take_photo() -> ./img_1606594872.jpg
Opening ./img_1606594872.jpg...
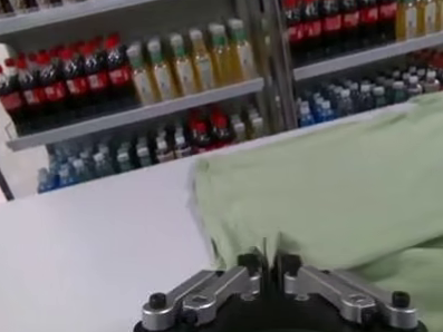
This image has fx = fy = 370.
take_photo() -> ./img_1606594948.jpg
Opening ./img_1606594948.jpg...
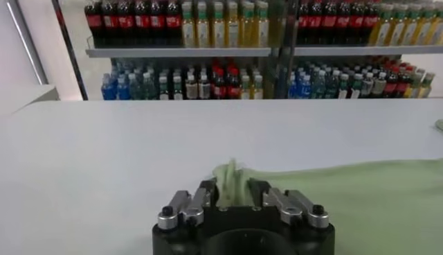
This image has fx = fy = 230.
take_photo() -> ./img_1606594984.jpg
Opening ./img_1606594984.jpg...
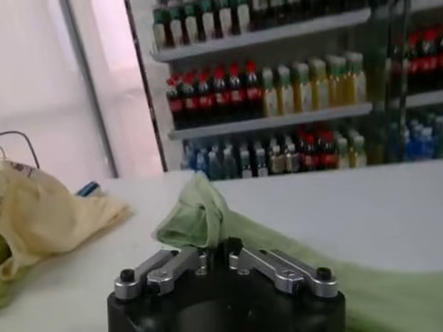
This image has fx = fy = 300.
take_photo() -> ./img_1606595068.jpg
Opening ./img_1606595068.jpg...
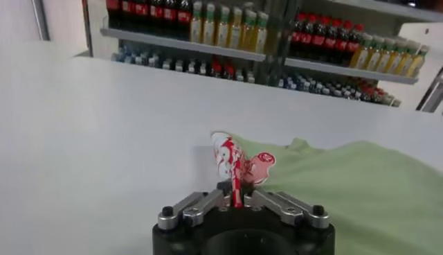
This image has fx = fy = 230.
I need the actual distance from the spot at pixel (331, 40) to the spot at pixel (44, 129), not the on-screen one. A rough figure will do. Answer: 5 ft
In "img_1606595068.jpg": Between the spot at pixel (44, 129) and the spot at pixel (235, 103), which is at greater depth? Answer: the spot at pixel (235, 103)
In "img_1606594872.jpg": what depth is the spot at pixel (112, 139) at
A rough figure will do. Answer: 5 ft
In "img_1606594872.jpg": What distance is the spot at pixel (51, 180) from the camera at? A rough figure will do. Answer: 4 ft
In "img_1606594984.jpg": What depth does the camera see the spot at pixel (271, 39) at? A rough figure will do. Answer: 4 ft
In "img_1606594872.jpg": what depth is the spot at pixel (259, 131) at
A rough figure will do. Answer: 4 ft
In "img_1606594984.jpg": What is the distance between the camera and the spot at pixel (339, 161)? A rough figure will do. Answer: 5 ft
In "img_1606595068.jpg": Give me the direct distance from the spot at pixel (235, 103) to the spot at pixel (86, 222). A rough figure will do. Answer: 1 ft
